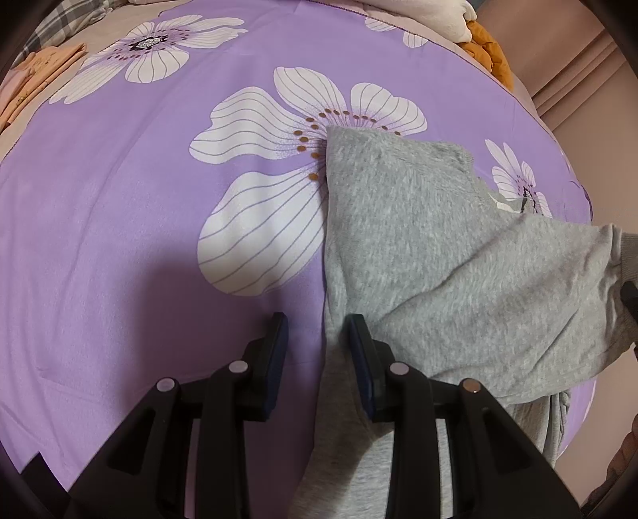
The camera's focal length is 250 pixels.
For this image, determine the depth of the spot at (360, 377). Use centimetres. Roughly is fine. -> roughly 8 cm
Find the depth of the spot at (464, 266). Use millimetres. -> roughly 155 mm
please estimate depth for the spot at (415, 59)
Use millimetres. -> roughly 301 mm
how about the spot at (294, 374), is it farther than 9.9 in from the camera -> no
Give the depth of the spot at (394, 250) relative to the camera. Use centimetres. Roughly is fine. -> roughly 14 cm
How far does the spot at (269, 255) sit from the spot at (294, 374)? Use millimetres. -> roughly 59 mm
